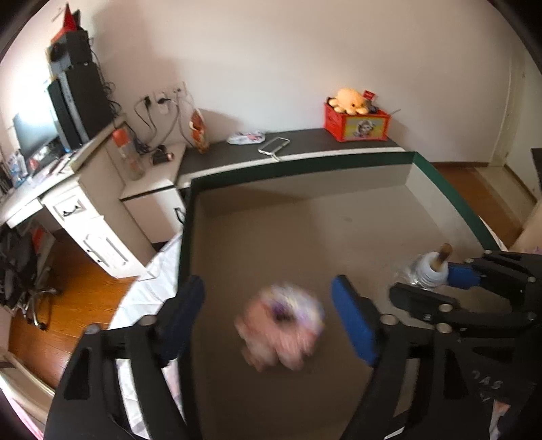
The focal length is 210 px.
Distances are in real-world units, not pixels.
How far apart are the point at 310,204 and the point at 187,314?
0.585ft

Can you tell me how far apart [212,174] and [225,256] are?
7.9cm

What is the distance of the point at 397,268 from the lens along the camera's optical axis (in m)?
0.16

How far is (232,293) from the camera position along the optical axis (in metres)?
0.16

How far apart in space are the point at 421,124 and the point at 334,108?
0.89 metres

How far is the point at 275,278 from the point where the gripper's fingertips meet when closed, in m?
0.04

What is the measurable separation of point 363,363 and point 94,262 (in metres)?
1.55

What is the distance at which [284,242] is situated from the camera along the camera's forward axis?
0.20m

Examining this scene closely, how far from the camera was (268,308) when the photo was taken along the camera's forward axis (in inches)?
5.47

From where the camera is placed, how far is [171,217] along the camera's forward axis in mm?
920

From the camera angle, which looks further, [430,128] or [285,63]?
[430,128]

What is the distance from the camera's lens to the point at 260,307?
140 mm

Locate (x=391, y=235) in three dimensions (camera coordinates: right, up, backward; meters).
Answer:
(0.132, -0.013, -0.191)

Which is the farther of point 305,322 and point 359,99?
point 359,99

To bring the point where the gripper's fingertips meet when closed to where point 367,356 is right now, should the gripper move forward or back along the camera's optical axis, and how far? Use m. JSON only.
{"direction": "back", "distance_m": 0.070}

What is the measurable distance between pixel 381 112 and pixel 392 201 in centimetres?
101.5

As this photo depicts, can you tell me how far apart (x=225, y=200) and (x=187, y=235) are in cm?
6.8

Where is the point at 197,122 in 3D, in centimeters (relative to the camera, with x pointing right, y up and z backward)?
(-32.6, 48.5, -89.0)

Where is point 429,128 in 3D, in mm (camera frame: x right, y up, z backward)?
(1287, 739, -1139)

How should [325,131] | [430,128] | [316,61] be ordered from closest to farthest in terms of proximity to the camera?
1. [316,61]
2. [325,131]
3. [430,128]

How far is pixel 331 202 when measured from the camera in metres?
0.23

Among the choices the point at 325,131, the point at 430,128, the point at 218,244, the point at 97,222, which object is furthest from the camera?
the point at 430,128

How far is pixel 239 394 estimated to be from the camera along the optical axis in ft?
0.34

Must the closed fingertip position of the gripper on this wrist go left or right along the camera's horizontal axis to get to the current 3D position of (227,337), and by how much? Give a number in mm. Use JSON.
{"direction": "left", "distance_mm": 28}

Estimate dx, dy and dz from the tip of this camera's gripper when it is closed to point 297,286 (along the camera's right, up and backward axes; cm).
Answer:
(2.7, -1.8, -3.5)

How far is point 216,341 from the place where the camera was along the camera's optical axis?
0.13 meters

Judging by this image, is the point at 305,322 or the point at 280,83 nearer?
the point at 305,322
